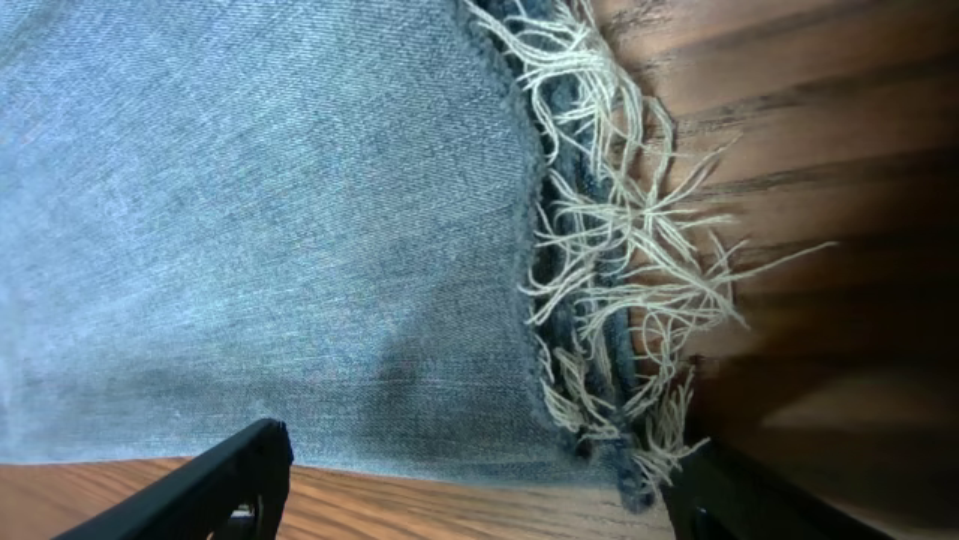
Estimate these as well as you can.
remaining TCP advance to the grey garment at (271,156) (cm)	5
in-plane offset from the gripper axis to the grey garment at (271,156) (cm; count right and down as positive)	(-5, -5)
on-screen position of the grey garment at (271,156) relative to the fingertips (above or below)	above
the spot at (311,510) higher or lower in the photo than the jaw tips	lower
